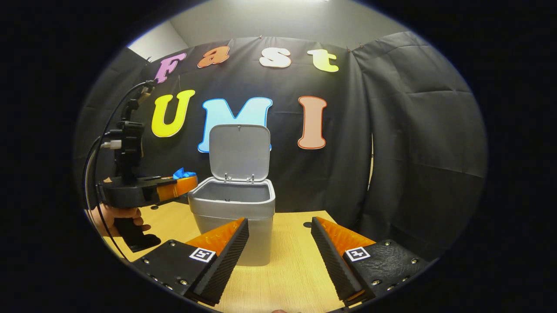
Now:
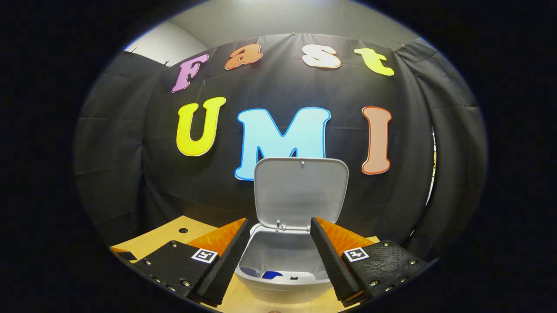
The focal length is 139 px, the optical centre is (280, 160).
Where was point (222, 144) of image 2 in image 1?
[189, 127]
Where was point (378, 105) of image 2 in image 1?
[314, 95]
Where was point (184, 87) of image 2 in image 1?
[162, 81]
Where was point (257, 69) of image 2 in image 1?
[223, 68]
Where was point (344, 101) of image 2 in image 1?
[286, 92]
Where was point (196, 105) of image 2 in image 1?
[170, 96]
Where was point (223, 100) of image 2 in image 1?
[192, 92]
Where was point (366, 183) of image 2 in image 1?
[304, 156]
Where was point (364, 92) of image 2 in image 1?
[305, 85]
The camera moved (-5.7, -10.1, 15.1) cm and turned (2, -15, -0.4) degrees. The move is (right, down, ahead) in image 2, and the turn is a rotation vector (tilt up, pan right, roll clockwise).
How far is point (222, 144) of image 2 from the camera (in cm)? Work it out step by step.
Same point in image 1: (189, 127)
Lens distortion: too large to triangulate
Estimated depth: about 53.0 cm
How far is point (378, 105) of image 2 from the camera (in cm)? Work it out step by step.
Same point in image 1: (314, 95)
Lens distortion: too large to triangulate
Estimated depth: about 42.7 cm
